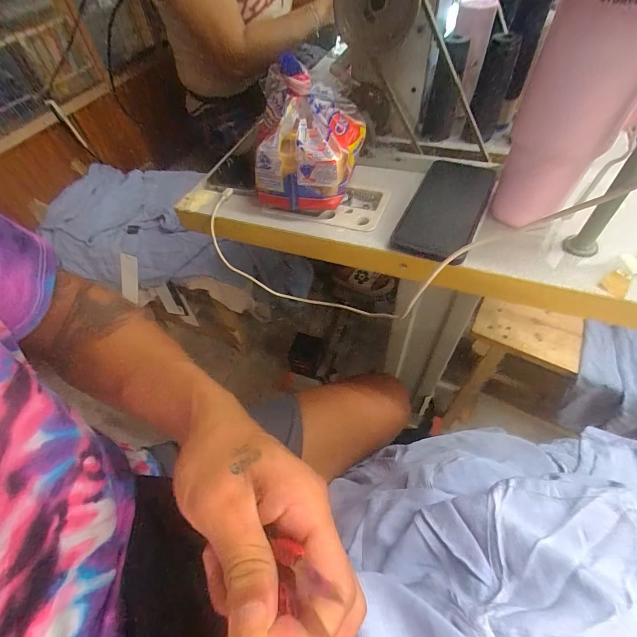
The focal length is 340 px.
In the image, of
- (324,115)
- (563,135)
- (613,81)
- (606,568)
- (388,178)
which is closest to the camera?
(606,568)

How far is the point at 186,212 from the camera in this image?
1.454 feet

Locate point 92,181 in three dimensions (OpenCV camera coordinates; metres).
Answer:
(-0.563, -0.341, 0.846)

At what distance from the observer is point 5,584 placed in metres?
0.205

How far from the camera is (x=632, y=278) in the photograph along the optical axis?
31.6 centimetres

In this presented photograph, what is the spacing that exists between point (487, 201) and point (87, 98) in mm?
926

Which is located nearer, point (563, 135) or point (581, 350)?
point (563, 135)

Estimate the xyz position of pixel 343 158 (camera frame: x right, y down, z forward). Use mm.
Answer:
(27, -172, 364)

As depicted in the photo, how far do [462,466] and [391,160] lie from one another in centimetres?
39.0

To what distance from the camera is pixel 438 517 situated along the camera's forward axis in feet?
0.873

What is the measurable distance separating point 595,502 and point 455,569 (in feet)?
0.374

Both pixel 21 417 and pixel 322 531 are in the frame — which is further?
pixel 21 417

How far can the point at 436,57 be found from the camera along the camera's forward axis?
44.0 centimetres

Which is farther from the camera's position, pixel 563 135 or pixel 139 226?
pixel 139 226

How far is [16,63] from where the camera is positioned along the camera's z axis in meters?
0.684

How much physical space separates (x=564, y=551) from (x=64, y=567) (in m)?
0.352

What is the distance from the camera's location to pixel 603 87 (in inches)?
10.28

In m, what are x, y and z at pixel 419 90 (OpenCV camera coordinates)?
(0.137, -0.309, 0.460)

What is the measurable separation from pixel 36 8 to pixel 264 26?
0.443 meters

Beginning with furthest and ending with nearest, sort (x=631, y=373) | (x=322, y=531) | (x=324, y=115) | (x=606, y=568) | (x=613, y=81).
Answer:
(x=631, y=373) > (x=324, y=115) > (x=613, y=81) > (x=606, y=568) > (x=322, y=531)

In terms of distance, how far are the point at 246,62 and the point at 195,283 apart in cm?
46.6

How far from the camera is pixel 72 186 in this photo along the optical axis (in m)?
0.822

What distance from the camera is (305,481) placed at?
0.589ft
